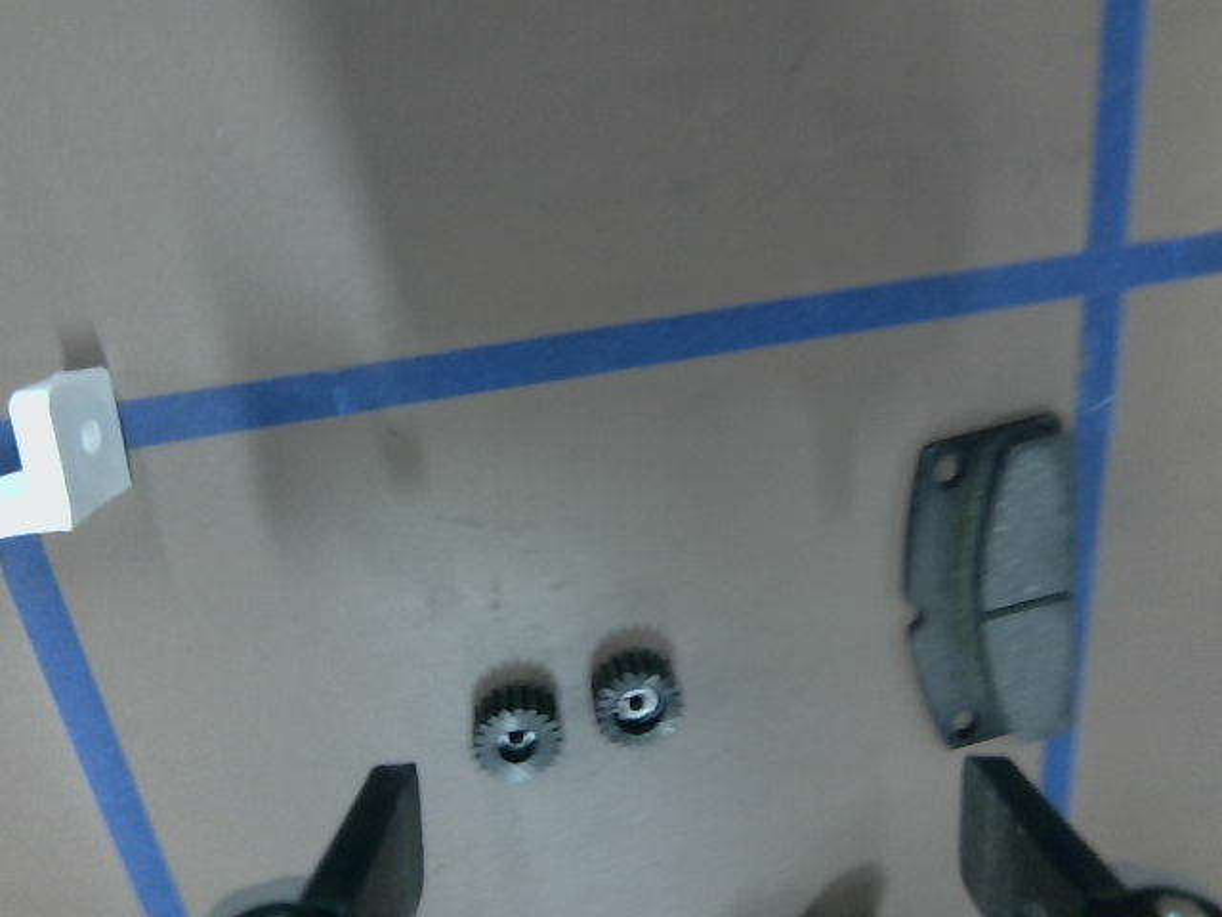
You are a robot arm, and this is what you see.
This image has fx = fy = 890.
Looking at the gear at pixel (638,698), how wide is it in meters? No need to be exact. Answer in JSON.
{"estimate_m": 0.02}
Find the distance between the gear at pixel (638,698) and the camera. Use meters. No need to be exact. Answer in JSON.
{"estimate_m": 0.22}
